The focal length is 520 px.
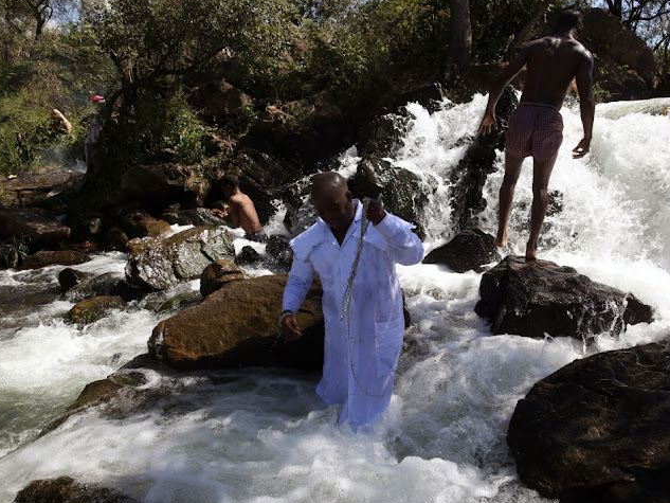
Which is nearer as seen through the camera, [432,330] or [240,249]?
[432,330]

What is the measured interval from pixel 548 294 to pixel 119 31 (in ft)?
32.2

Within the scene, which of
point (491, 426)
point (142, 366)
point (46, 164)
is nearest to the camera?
point (491, 426)

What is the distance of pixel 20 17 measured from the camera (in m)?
21.7

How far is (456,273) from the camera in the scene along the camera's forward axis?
637 centimetres

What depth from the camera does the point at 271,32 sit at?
36.8 ft

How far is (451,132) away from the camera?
396 inches

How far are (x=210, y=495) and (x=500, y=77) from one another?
13.5 ft

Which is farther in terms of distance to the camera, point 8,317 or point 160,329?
point 8,317

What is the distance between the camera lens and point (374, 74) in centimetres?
1184

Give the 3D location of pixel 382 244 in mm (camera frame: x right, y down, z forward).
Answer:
(257, -40, 2815)

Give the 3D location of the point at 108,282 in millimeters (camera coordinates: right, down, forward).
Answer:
(-3106, 422, 7281)

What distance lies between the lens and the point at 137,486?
2.90 meters

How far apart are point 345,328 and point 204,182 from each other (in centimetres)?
837

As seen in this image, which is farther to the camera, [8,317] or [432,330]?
[8,317]

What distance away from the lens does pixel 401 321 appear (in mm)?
3051

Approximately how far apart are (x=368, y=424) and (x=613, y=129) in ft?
25.3

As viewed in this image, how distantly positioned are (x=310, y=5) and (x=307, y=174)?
1198cm

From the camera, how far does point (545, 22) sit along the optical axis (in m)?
14.1

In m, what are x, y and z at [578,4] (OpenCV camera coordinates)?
(7.15, -7.24, 15.28)

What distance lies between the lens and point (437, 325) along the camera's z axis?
5.02m

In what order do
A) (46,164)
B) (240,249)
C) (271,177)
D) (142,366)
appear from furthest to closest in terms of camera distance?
(46,164) > (271,177) > (240,249) > (142,366)

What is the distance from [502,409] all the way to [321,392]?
121 centimetres
